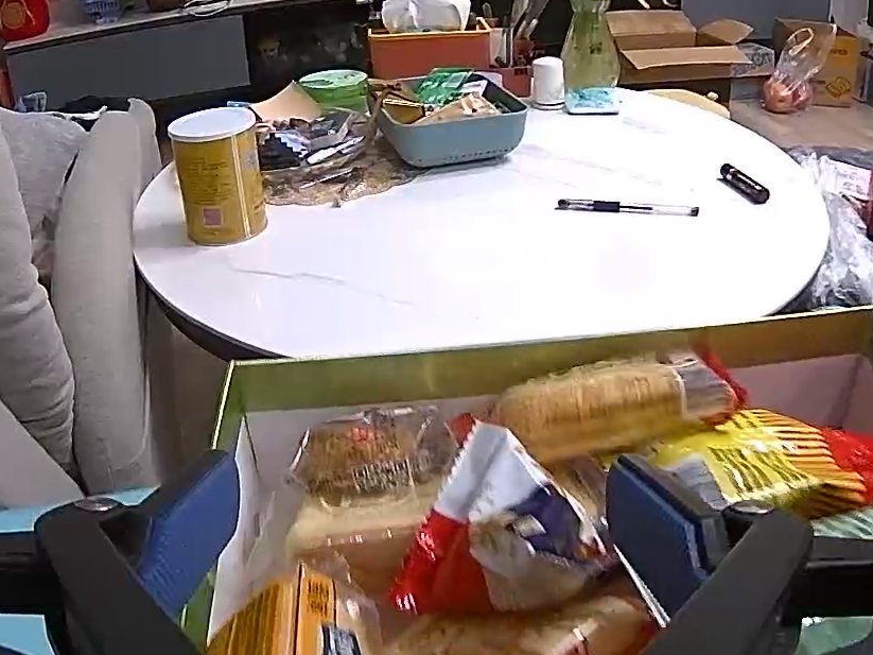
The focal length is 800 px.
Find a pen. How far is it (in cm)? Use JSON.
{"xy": [628, 207], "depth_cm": 73.6}
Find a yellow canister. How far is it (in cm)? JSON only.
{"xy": [216, 177], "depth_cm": 68.9}
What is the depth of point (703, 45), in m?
2.111
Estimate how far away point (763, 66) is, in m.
2.208
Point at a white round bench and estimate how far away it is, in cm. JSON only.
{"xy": [482, 272], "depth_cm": 65.2}
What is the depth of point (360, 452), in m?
0.257
